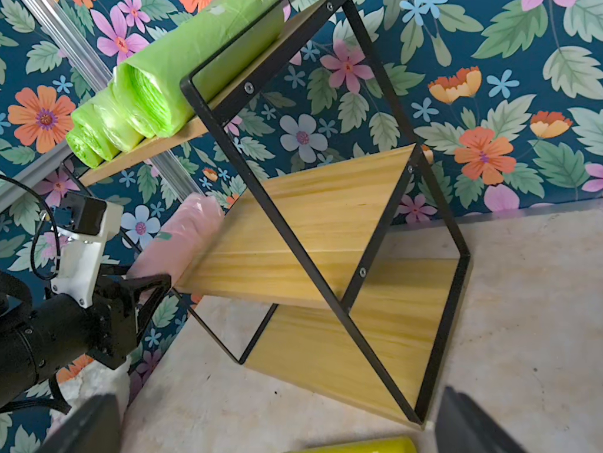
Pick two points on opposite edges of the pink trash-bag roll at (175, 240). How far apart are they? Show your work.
True span ~ 5.3 cm
Edges: (161, 229), (194, 256)
Apparent span = sqrt((194 - 161)**2 + (256 - 229)**2) = 43 px
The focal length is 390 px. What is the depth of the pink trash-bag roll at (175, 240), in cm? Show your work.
Distance = focal length * true span / apparent span = 390 * 5.3 / 43 = 48.1 cm
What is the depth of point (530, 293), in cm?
42.4
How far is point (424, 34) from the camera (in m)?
0.476
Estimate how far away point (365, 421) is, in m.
0.421
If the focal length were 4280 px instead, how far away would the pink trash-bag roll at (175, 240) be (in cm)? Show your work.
Distance = focal length * true span / apparent span = 4280 * 5.3 / 43 = 527.5 cm
